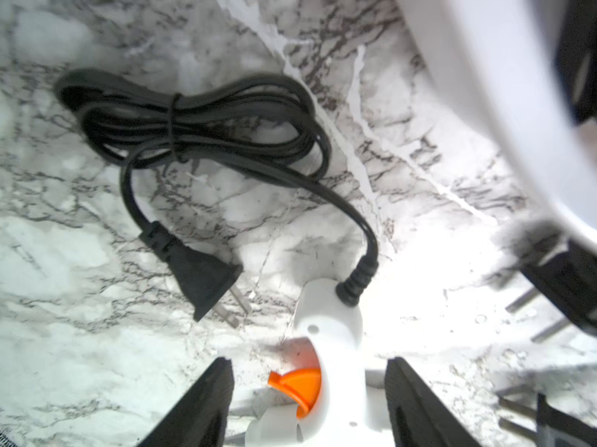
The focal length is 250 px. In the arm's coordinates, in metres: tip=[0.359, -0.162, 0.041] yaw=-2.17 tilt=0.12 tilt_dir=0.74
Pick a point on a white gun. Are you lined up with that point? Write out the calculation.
White gun: at (330, 341)
Where the gripper would land: (307, 343)
Error right in the picture ≈ 0.010 m
Error up in the picture ≈ 0.003 m
Picture right, in the arm's axes = (cos(yaw), sin(yaw)) = (cos(-2.17), sin(-2.17)) = (-0.564, -0.826)
Picture up, in the arm's axes = (-sin(yaw), cos(yaw)) = (0.826, -0.564)
Move = error right × picture right + error up × picture up = 0.010 × (-0.564, -0.826) + 0.003 × (0.826, -0.564) = (-0.003, -0.010) m
Goal = tip + move = (0.359, -0.162) + (-0.003, -0.010) = (0.356, -0.172) m
Distance to move = √((-0.003)² + (-0.010)²) = 0.010 m
Lined up (within 0.02 m)? 0.010 < 0.02, so yes
